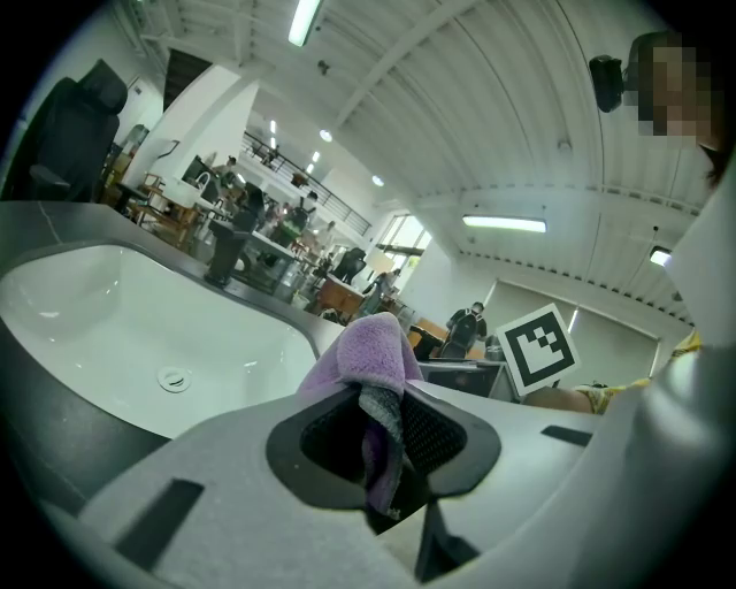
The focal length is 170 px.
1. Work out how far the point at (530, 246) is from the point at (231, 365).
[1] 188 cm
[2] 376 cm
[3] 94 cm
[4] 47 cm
[2]
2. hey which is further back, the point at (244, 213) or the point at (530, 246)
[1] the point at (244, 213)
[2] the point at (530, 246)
[2]
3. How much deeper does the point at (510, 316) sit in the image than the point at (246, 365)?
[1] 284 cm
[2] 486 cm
[1]
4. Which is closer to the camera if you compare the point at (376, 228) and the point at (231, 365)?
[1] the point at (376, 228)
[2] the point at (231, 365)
[2]
